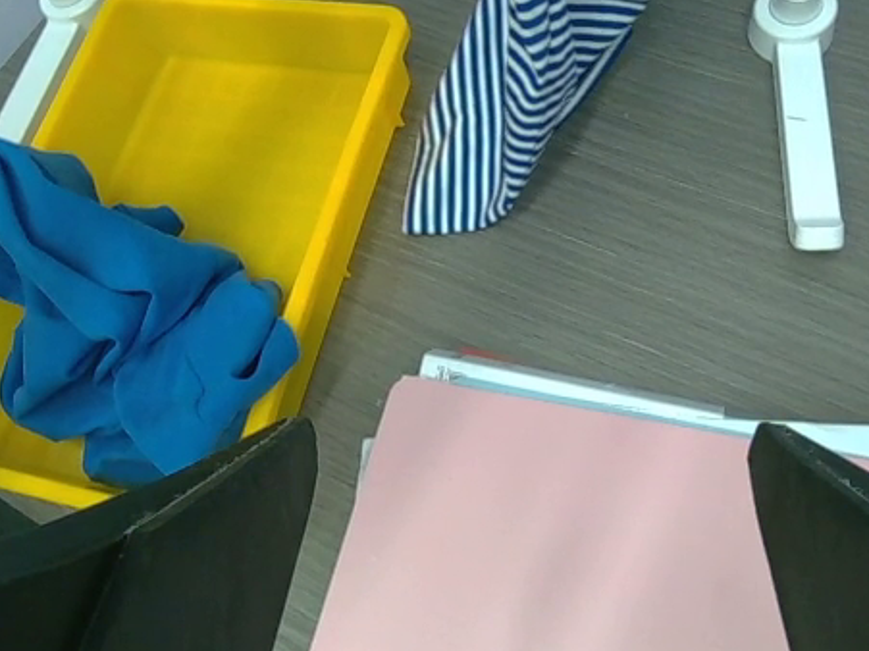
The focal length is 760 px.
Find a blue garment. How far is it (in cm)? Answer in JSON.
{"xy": [147, 341], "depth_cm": 45.5}
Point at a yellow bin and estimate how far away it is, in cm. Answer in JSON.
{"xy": [237, 110], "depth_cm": 58.8}
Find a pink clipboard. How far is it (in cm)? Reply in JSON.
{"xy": [550, 630], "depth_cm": 40.8}
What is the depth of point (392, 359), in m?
0.500
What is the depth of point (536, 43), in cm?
41.5
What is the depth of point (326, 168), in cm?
55.8
